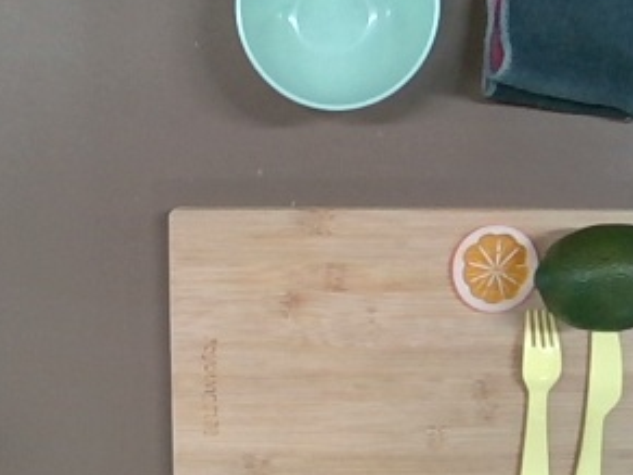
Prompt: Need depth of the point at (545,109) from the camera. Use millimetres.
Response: 563 mm.

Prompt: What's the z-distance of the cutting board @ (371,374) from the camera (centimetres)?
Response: 56.9 cm.

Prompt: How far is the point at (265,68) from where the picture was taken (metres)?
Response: 0.513 m.

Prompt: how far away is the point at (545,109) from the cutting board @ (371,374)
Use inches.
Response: 8.3 in.

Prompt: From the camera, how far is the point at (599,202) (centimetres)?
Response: 57.3 cm.

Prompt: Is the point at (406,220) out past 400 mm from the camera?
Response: Yes.

